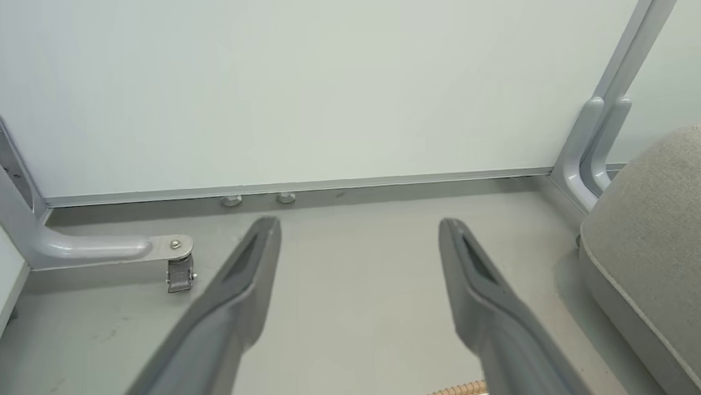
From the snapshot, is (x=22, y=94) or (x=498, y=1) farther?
(x=498, y=1)

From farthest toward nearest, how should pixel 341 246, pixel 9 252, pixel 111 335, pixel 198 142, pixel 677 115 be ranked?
1. pixel 677 115
2. pixel 341 246
3. pixel 198 142
4. pixel 111 335
5. pixel 9 252

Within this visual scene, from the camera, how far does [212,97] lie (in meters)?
0.56

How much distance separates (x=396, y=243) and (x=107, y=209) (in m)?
0.52

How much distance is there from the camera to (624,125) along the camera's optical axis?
2.597 ft

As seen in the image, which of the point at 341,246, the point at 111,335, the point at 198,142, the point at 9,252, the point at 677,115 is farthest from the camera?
the point at 677,115

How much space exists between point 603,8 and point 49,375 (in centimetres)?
94.0

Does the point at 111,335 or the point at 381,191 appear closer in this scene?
the point at 111,335

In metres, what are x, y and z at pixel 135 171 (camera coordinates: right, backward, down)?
(-0.329, -0.603, -0.040)

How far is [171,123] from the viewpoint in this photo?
57.0 cm

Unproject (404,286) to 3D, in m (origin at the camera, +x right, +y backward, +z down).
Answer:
(0.089, -0.640, 0.144)

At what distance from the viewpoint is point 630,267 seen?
0.51m

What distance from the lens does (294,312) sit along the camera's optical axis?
584mm

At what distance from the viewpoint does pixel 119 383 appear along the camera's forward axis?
479 mm

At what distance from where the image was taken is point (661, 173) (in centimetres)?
47.9

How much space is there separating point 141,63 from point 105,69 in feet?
0.15

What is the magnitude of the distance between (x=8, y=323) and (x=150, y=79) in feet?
1.28

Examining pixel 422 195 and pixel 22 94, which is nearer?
pixel 22 94

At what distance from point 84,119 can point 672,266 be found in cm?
77.2

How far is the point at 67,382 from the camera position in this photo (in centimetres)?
47.2

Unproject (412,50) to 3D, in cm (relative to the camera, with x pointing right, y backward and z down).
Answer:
(9.2, -58.6, -21.5)

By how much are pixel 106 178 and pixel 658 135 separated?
1055mm

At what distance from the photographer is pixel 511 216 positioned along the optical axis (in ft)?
2.64
